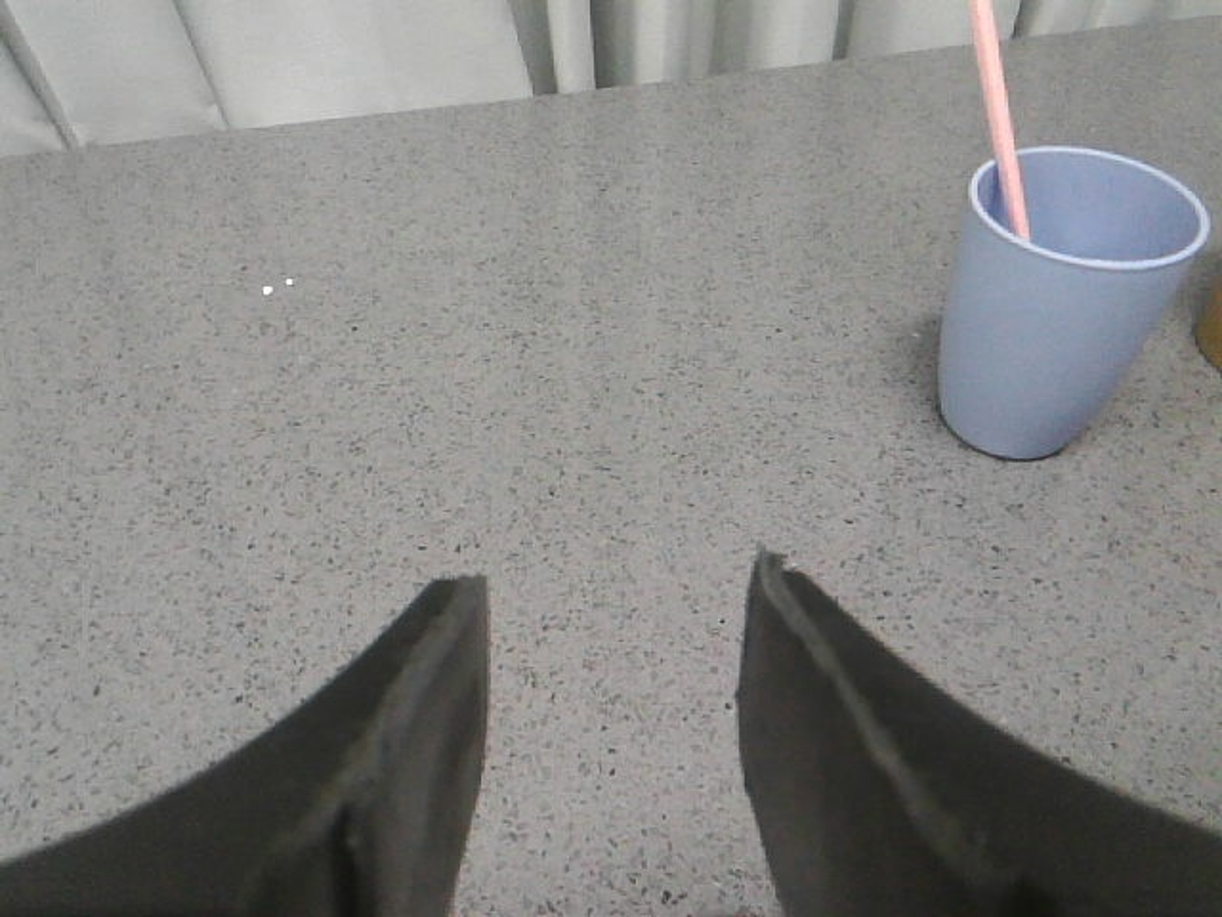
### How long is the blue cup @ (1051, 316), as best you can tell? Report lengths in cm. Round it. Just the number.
12

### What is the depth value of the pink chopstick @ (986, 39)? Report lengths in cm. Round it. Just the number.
33

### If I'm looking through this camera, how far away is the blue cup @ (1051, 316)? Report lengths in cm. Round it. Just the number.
32

